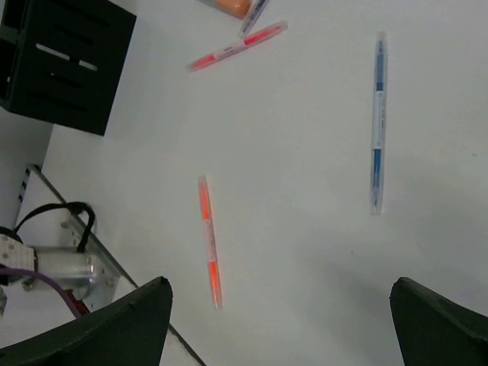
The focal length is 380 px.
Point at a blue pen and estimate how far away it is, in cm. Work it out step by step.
Location: (380, 101)
Edge pixels: (376, 214), (382, 32)
Size in the image = sqrt((382 - 376)^2 + (214 - 32)^2) = 182 px
Physical size ≈ 15.4 cm
Depth = focal length * physical size / size in the image = 380 * 15.4 / 182 = 32.2 cm
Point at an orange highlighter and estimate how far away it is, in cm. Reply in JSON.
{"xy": [202, 185], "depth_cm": 44.1}
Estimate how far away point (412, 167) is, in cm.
29.4
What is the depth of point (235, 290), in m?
0.399
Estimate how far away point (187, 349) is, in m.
0.438
